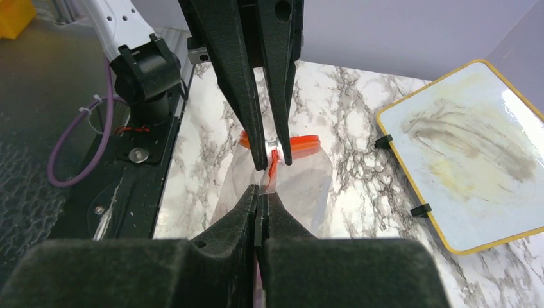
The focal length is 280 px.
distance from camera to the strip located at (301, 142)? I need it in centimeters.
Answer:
The camera is 18.6 cm from the strip located at (301, 142).
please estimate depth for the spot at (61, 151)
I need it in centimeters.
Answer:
Roughly 42.5 cm from the viewpoint.
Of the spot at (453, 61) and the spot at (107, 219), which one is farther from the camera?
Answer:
That would be the spot at (453, 61).
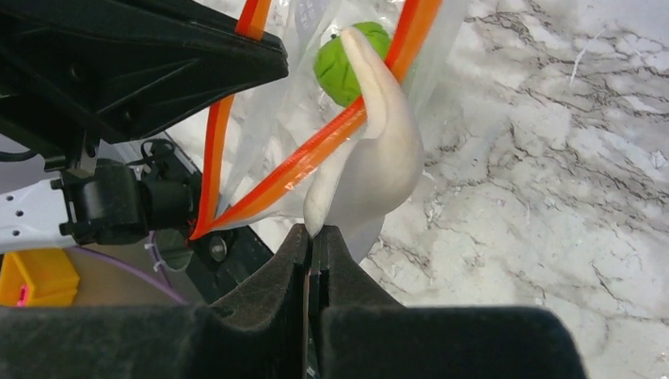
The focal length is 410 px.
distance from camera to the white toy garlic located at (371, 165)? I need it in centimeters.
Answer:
The camera is 14.1 cm from the white toy garlic located at (371, 165).
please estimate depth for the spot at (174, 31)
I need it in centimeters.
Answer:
Roughly 14.6 cm from the viewpoint.
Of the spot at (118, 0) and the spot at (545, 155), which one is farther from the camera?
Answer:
That would be the spot at (545, 155).
